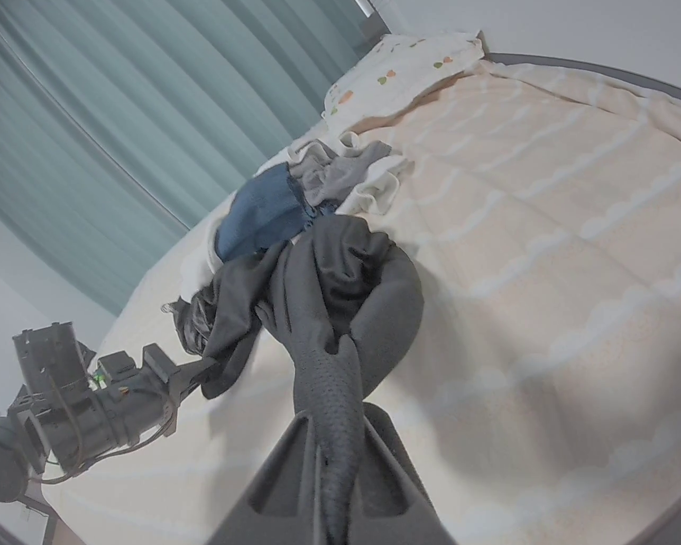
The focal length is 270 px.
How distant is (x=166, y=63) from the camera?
110.0 centimetres

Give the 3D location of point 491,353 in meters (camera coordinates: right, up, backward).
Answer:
(0.103, -0.055, -0.171)

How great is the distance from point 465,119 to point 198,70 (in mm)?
1505

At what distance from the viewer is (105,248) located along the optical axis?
1.847 m

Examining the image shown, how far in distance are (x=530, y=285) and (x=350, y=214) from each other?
10.34 inches

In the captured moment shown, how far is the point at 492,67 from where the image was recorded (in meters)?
0.416

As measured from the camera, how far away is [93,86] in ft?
3.496

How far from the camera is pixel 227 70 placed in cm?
118.9

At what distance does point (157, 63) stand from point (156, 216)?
1.041 meters

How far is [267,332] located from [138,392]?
6.81 inches

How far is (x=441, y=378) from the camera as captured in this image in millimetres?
181

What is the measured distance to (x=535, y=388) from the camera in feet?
0.458

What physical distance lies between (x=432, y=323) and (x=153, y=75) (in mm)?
1847

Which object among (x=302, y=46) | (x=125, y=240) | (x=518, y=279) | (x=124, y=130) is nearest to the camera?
(x=518, y=279)

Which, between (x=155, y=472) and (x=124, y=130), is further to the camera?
(x=124, y=130)

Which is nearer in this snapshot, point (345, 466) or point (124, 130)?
point (345, 466)

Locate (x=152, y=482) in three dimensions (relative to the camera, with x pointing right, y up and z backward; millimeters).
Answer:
(-263, -303, -278)

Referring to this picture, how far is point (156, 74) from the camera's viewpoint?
3.691 ft

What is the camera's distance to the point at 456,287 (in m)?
0.223

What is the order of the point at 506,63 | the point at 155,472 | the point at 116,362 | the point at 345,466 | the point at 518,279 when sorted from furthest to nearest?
the point at 506,63, the point at 155,472, the point at 116,362, the point at 518,279, the point at 345,466

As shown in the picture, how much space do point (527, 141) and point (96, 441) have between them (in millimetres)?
549

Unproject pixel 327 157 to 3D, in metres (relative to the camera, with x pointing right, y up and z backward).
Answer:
(-0.022, 0.199, -0.454)

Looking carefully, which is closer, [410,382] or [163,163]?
[410,382]
